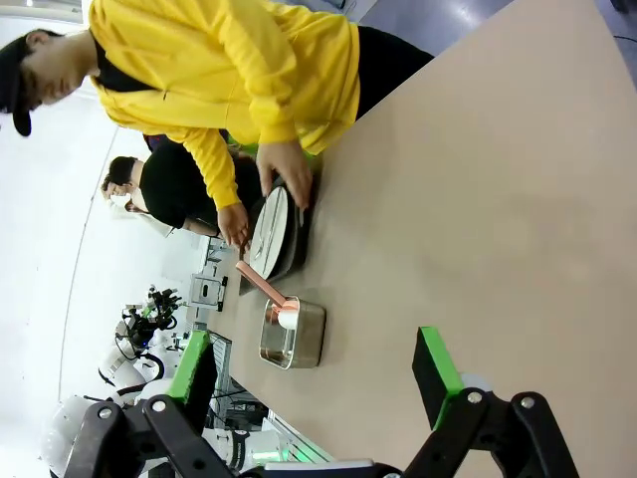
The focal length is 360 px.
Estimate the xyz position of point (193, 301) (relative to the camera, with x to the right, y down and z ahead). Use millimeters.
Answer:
(-954, 421, 2608)

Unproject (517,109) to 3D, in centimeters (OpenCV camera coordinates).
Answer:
(21.1, -14.6, 32.8)

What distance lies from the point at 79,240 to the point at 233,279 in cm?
296.5

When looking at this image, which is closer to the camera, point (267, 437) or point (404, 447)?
point (404, 447)

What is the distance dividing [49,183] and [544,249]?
17.453ft

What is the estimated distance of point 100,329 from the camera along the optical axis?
396.1cm

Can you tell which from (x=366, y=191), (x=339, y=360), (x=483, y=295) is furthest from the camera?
(x=366, y=191)

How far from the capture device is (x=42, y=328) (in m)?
3.589

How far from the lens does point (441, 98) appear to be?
1.488ft

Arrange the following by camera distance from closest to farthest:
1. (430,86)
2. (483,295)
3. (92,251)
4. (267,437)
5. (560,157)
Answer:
(560,157), (483,295), (430,86), (267,437), (92,251)

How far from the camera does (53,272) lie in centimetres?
376.6

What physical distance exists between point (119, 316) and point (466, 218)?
185.81 inches

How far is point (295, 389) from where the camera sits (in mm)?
646

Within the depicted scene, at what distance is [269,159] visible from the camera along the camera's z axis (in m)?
0.717

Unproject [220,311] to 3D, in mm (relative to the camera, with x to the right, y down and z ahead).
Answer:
(-741, 490, 2609)

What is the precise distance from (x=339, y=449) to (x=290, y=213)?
1.753 ft

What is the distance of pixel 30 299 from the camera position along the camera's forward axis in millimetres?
3570

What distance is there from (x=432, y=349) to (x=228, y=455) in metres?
0.983

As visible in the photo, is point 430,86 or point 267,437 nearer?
point 430,86

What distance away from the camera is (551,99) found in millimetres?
286

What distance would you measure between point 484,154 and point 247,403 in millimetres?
2361

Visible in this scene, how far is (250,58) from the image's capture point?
0.608 m

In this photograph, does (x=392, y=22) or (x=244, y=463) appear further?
(x=392, y=22)
